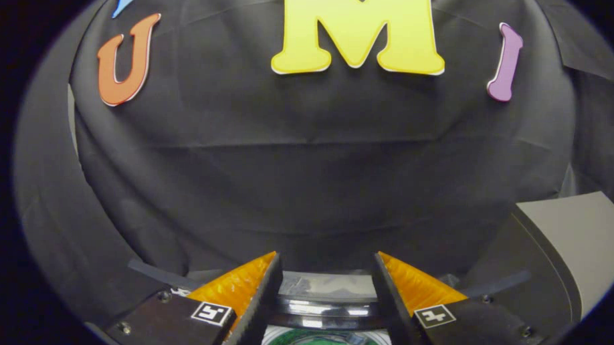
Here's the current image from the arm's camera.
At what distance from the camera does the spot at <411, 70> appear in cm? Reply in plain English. I'd estimate 36.1 cm.
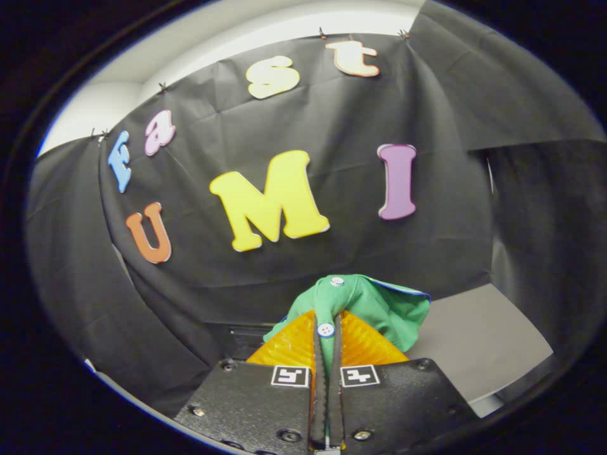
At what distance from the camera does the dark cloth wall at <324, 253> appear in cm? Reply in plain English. I'd estimate 69.6 cm.
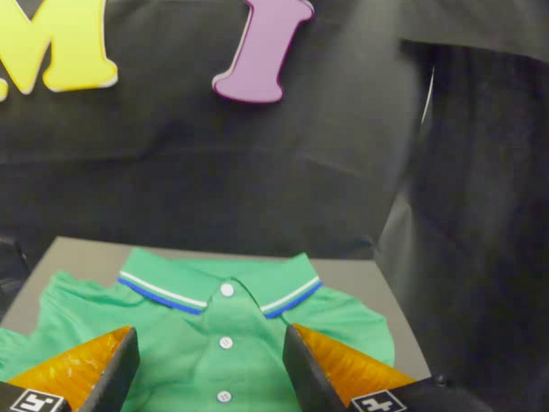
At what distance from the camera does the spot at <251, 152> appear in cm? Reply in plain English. I'd estimate 60.6 cm.
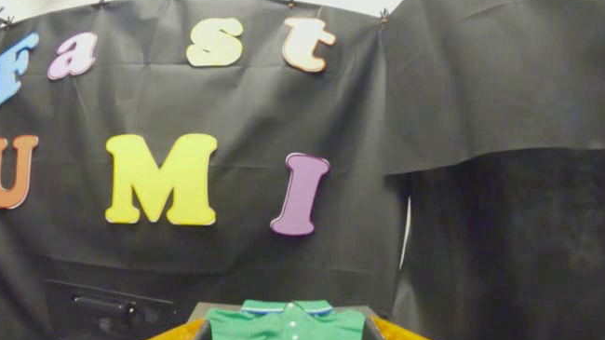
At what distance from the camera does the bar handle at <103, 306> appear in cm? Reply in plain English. I'd estimate 48.4 cm.
